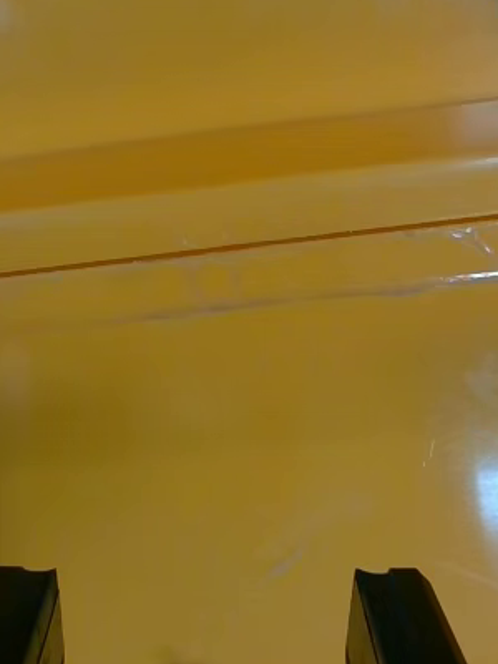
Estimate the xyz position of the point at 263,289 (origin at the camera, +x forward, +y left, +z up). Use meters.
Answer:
(0.161, -0.003, 0.011)

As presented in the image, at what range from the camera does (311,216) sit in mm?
155

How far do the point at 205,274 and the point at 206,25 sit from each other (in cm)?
8.7

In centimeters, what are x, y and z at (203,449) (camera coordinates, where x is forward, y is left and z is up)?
(25.5, 1.8, -4.4)

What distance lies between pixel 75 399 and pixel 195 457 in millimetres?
51

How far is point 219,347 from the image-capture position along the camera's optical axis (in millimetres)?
238

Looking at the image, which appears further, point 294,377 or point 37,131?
point 294,377

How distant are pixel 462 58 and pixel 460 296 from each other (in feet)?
0.261

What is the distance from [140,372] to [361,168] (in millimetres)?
122

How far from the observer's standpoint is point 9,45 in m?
0.194

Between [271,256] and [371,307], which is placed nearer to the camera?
[271,256]

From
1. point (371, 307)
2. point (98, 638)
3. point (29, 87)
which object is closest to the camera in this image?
point (29, 87)

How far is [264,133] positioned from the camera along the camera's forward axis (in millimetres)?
202

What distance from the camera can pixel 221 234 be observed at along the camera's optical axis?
0.156 metres

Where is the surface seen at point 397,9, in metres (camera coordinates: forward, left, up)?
(0.194, -0.046, 0.099)

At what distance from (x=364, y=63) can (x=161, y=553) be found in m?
0.202

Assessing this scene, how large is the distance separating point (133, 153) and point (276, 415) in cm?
11.0

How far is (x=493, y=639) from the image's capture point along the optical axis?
0.299 m

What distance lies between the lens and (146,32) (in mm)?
194

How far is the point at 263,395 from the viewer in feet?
0.808

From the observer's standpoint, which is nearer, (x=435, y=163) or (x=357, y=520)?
(x=435, y=163)

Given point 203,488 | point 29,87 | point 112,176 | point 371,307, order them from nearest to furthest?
point 112,176
point 29,87
point 371,307
point 203,488

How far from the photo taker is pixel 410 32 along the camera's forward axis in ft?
0.646
